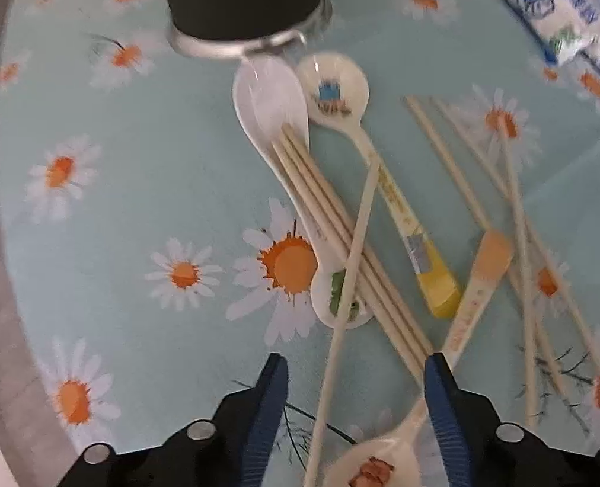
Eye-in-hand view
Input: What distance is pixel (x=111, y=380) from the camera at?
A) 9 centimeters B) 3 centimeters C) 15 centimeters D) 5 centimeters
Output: C)
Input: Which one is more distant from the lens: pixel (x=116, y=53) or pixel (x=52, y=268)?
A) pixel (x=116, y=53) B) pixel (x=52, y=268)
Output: A)
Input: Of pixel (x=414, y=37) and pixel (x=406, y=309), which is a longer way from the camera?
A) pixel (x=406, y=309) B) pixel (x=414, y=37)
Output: B)
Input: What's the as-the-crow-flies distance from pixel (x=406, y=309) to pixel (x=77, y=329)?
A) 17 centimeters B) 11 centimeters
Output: A)
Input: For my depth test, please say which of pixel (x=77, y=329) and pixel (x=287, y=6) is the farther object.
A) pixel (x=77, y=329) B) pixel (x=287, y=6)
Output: B)
